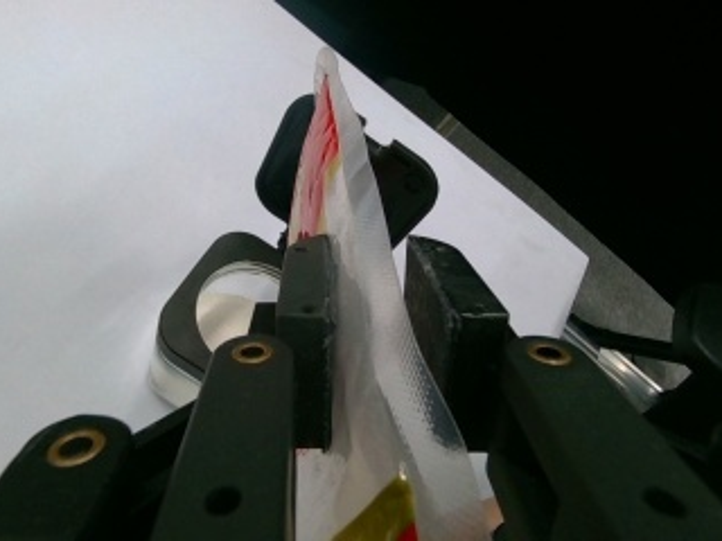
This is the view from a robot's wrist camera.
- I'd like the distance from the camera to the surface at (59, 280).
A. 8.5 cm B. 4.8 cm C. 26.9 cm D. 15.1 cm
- C
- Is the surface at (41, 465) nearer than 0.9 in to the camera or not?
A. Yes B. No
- B
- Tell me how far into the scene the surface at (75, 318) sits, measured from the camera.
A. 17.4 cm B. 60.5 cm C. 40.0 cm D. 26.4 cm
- D
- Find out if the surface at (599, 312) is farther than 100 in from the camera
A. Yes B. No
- B
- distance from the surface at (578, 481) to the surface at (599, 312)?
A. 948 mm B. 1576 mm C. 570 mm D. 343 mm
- B
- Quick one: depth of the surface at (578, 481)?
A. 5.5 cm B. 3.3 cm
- A
